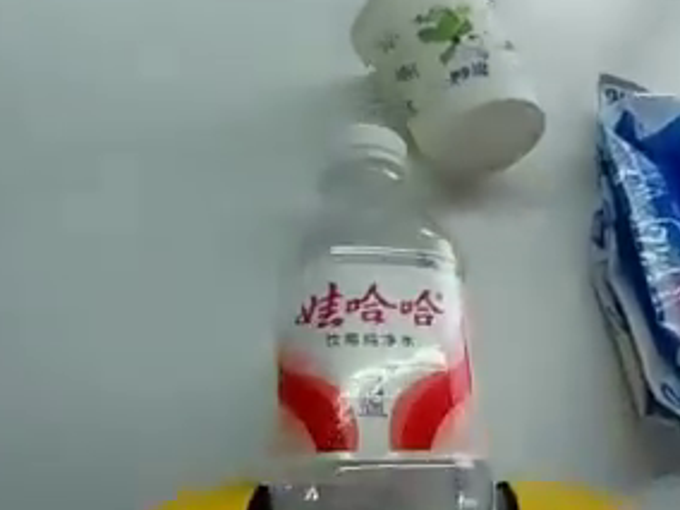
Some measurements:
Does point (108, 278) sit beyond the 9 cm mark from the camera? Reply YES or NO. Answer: YES.
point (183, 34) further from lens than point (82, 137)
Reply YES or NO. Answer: YES.
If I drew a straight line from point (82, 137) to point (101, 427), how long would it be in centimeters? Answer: Roughly 13.8 cm.
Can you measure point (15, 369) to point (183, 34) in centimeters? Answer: Roughly 20.5 cm.
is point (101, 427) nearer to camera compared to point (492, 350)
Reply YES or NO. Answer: YES.
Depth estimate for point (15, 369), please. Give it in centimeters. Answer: Roughly 15.2 cm.
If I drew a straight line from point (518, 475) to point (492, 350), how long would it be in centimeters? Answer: Roughly 4.7 cm.
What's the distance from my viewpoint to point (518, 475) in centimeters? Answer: Roughly 15.1 cm.
